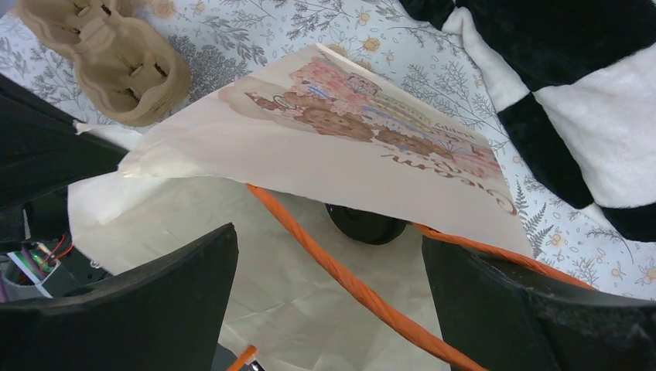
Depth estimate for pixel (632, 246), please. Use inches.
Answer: It's roughly 15.8 in from the lens.
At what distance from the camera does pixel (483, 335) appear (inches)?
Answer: Around 3.5 in.
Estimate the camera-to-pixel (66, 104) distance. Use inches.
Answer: It's roughly 17.5 in from the lens.
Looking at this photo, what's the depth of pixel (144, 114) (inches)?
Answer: Approximately 14.5 in.
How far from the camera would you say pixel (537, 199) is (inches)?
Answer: 16.1 in.
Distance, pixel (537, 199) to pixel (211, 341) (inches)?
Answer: Roughly 16.5 in in a straight line.
